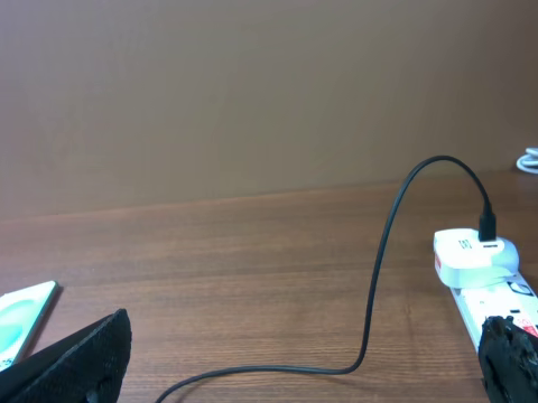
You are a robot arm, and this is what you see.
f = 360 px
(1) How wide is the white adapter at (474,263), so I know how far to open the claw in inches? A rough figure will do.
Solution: Around 3 inches
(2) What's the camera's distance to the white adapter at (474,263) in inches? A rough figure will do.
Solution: Around 13 inches
